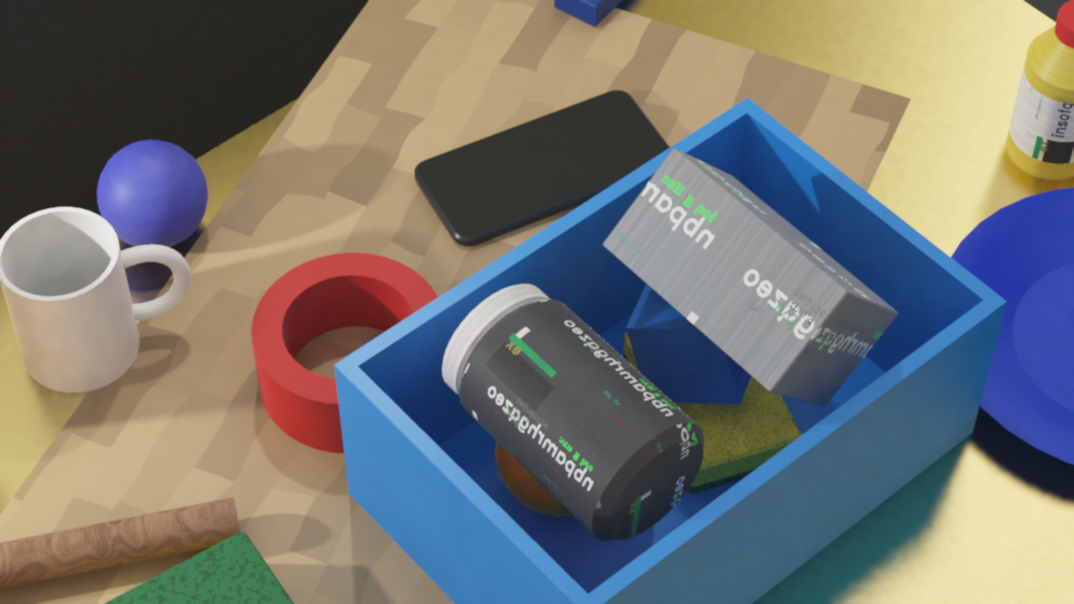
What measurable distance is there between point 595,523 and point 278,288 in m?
0.28

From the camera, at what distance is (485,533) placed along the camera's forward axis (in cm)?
111.5

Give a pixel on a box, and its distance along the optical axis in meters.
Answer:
(749, 279), 1.149 meters

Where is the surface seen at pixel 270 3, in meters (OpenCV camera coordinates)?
(-0.224, -0.251, 1.868)

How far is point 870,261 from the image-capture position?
1256 millimetres

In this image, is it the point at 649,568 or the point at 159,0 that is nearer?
the point at 649,568

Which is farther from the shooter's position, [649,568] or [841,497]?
[841,497]

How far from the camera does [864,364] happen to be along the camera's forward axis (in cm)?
130.9

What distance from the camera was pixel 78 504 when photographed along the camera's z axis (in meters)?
1.25

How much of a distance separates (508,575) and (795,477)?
0.16 metres

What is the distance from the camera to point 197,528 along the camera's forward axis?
121.2cm

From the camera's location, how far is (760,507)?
113.2 centimetres

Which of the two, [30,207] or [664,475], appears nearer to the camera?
[664,475]

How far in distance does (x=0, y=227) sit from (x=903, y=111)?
2.521ft

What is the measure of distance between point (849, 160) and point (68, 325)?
1.650ft

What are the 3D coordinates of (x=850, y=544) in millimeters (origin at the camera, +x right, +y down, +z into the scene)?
(174, 135, 1234)

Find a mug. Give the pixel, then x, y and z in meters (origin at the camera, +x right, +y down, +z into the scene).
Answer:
(88, 318), at (-0.253, 0.009, 1.253)

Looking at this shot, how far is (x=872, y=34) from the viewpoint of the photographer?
1489mm

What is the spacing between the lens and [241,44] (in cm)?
187.3
